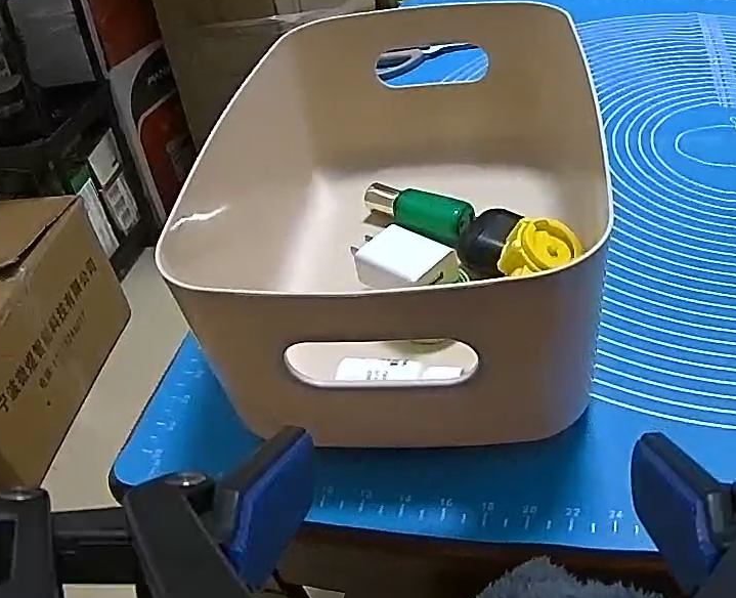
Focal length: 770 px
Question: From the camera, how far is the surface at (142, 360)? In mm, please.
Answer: 1123mm

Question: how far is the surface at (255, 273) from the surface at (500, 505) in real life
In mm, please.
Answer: 194mm

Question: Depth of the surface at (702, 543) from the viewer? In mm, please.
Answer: 92mm

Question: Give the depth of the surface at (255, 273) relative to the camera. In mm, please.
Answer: 441mm

